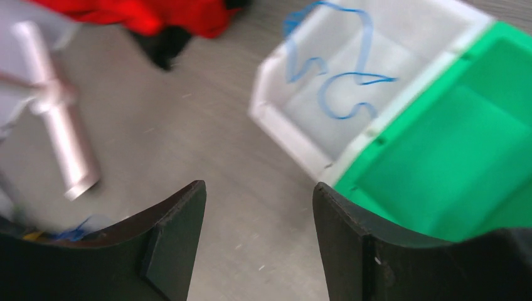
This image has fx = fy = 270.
the white bin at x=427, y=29 offset from the jaw tips along pointing direction ... 6.4 in.
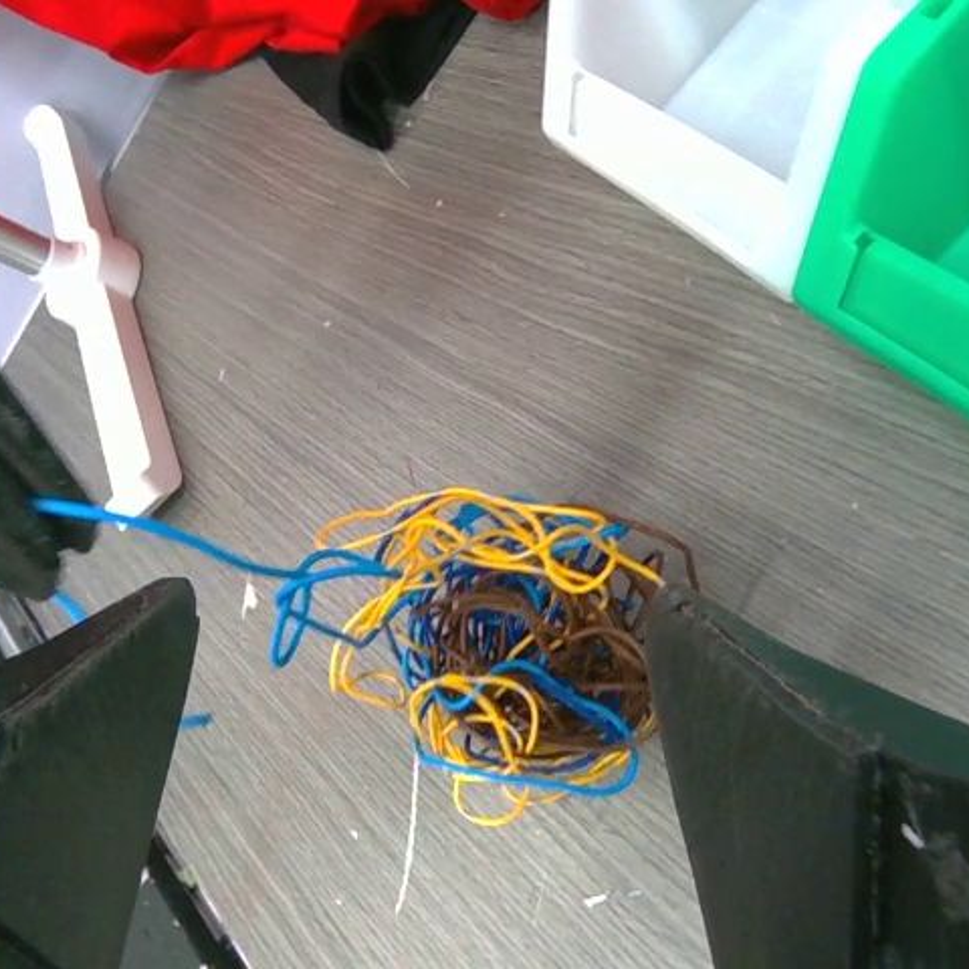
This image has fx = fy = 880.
the white bin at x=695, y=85 offset from the jaw tips along pointing direction ... 9.2 in.
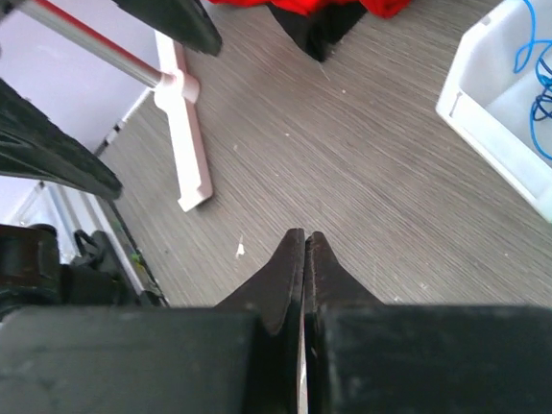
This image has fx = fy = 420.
the white bin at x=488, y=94 offset from the jaw tips along pointing direction ... 7.2 in.
